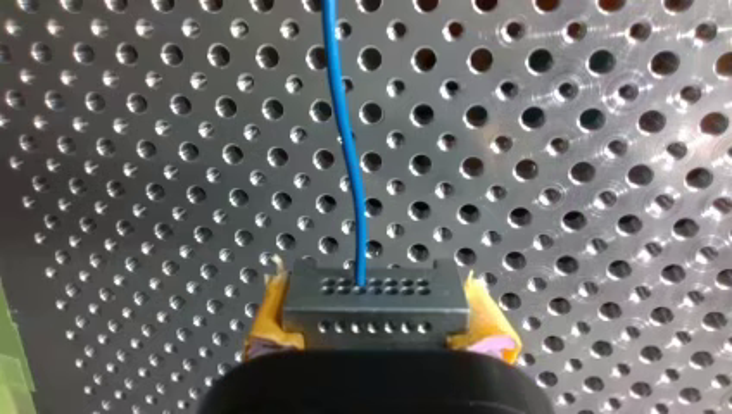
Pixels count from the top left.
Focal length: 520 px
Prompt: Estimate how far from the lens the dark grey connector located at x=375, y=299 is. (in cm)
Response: Roughly 12 cm.

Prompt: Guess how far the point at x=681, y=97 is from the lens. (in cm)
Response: Roughly 18 cm.

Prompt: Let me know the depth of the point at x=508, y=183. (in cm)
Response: Roughly 20 cm.

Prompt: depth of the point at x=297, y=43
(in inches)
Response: Roughly 8 in.

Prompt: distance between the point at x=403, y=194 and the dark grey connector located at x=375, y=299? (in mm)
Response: Roughly 102 mm.

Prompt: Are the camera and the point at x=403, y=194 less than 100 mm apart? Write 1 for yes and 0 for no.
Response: 0

